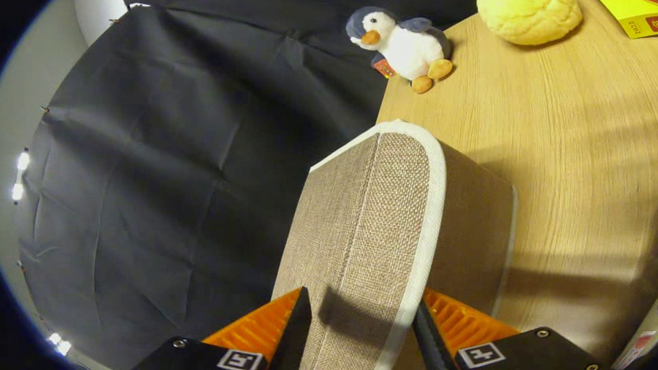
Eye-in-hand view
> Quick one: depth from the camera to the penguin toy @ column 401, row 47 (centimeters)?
41.3 cm
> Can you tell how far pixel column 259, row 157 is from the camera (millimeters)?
845 mm
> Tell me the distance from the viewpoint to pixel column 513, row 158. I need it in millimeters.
248 mm
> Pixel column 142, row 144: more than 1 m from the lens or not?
no
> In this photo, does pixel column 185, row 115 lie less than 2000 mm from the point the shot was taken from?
yes
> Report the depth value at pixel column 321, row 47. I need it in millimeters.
826 mm
